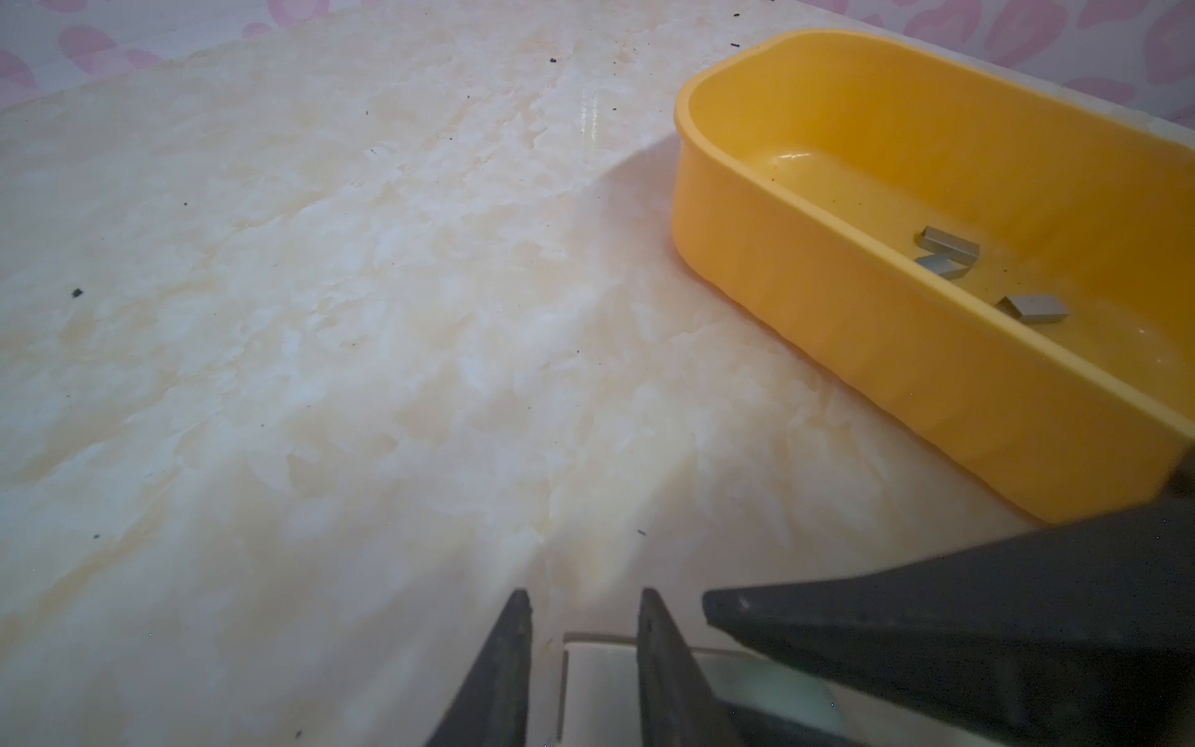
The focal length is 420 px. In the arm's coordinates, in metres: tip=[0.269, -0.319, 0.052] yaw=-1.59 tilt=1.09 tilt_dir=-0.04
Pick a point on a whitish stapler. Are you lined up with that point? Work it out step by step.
Whitish stapler: pixel (601, 679)
Spot straight below the gripper: (573, 637)
Offset right in the image ≈ 0.008 m
Offset up in the image ≈ -0.010 m
Image right, in the arm's axes = (cos(yaw), sin(yaw)) = (cos(-1.59), sin(-1.59)) = (-0.019, -1.000)
Image up, in the arm's axes = (-sin(yaw), cos(yaw)) = (1.000, -0.019)
Move = offset right · image right + offset up · image up = 0.008 · (-0.019, -1.000) + (-0.010) · (1.000, -0.019) = (-0.010, -0.008) m
Goal = tip + move = (0.269, -0.319) + (-0.010, -0.008) = (0.259, -0.327) m
Length of the move = √((-0.010)² + (-0.008)²) = 0.013 m
Lined up (within 0.02 m)? 0.013 < 0.02, so yes
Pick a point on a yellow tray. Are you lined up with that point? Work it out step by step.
Yellow tray: pixel (841, 271)
Spot straight below the gripper: (573, 637)
Offset right in the image ≈ 0.094 m
Offset up in the image ≈ 0.100 m
Image right, in the arm's axes = (cos(yaw), sin(yaw)) = (cos(-1.59), sin(-1.59)) = (-0.019, -1.000)
Image up, in the arm's axes = (-sin(yaw), cos(yaw)) = (1.000, -0.019)
Move = offset right · image right + offset up · image up = 0.094 · (-0.019, -1.000) + 0.100 · (1.000, -0.019) = (0.098, -0.096) m
Goal = tip + move = (0.269, -0.319) + (0.098, -0.096) = (0.367, -0.415) m
Length of the move = √(0.098² + (-0.096)²) = 0.137 m
Lined up (within 0.02 m)? 0.137 ≥ 0.02, so no
